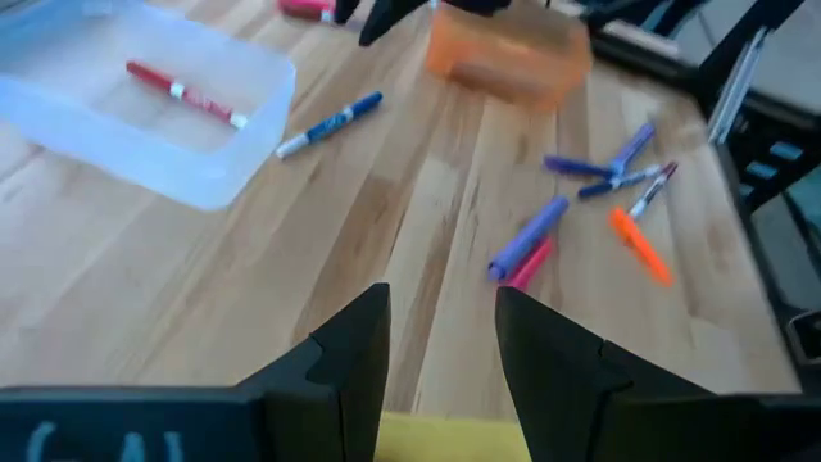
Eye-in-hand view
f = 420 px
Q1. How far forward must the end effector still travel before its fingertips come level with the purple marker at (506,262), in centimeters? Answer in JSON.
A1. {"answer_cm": 20.7}

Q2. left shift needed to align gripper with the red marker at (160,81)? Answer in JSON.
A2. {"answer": true}

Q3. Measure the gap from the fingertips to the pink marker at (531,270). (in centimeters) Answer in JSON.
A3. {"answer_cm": 24.7}

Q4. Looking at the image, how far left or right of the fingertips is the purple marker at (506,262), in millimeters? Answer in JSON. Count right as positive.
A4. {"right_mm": 63}

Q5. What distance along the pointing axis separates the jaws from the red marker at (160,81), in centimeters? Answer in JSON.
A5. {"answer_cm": 28.7}

